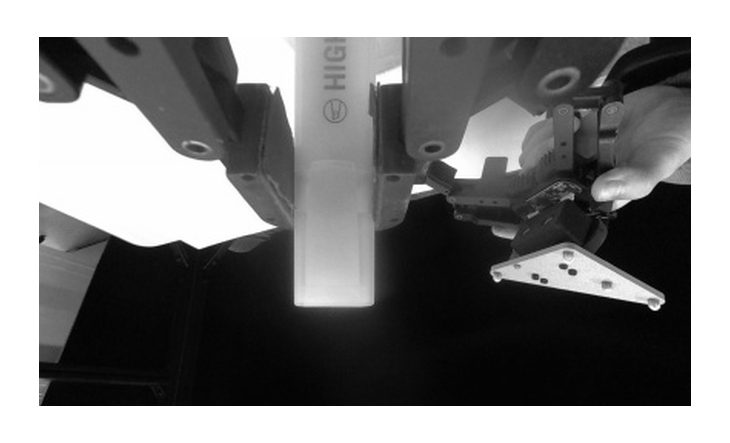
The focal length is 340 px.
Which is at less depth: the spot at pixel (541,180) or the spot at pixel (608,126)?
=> The spot at pixel (608,126).
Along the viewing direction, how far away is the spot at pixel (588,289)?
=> 20.7 cm.
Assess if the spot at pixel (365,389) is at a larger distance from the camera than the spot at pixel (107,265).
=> No.
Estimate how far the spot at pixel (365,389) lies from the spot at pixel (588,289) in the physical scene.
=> 66.0 cm.
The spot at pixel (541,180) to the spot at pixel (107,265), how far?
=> 128.7 cm.
